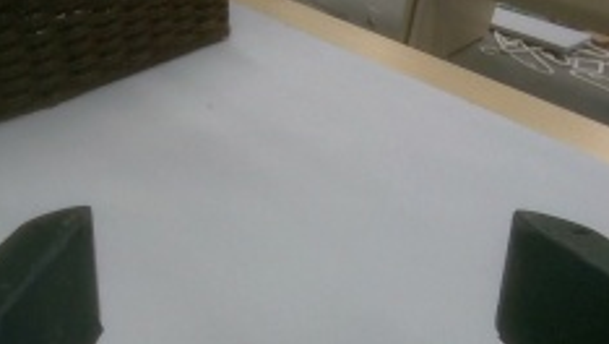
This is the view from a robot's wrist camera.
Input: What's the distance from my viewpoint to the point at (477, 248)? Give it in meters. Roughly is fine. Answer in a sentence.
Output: Relative to the camera, the point at (477, 248) sits at a depth of 0.32 m.
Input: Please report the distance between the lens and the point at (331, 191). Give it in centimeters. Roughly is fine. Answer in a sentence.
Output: From the lens, the point at (331, 191) is about 35 cm away.
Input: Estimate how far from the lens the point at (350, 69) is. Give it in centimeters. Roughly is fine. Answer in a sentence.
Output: The distance between the lens and the point at (350, 69) is 49 cm.
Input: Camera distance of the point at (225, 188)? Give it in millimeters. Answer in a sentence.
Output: Measured from the camera, the point at (225, 188) is 343 mm away.
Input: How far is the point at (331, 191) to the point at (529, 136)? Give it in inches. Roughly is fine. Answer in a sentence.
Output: The direct distance between the point at (331, 191) and the point at (529, 136) works out to 7 in.
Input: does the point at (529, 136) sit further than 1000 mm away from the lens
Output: no
